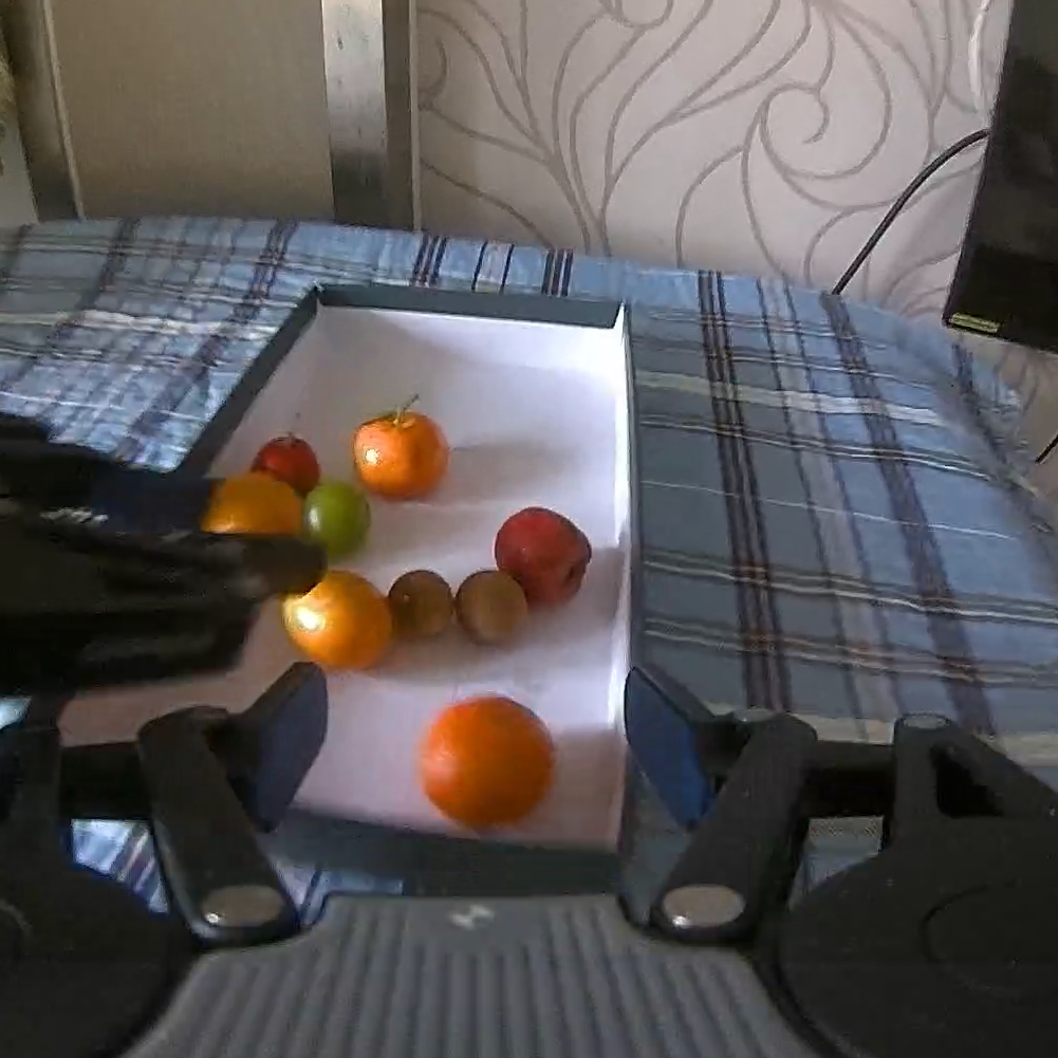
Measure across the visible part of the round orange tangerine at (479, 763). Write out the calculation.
Real size ≈ 3.7 cm
Opposite edges: (419, 763), (555, 763)
Apparent size = 555 − 419 = 136 px
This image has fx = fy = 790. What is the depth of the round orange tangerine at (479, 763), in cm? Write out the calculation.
Depth = focal length × real size / apparent size = 790 × 3.7 / 136 = 21.5 cm
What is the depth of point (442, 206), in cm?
65.9
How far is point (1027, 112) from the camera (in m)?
0.40
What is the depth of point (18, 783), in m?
0.07
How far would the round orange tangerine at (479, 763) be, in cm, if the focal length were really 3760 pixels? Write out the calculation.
Depth = focal length × real size / apparent size = 3760 × 3.7 / 136 = 102.3 cm
